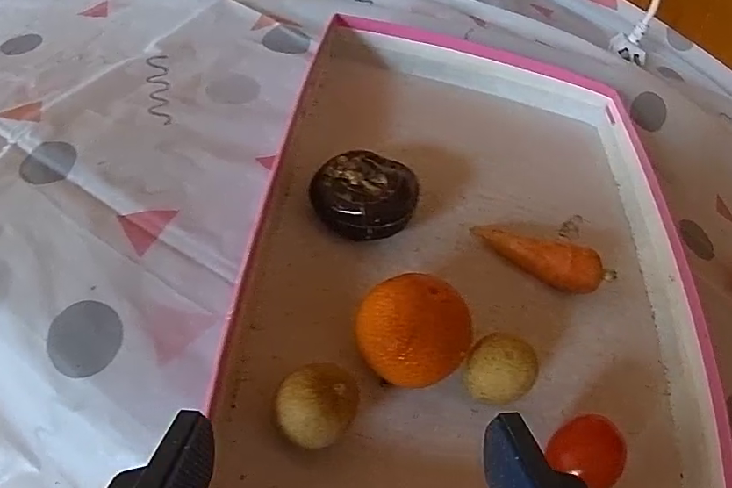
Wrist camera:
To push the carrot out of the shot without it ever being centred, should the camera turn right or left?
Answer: left
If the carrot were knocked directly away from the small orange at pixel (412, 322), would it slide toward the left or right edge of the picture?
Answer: right
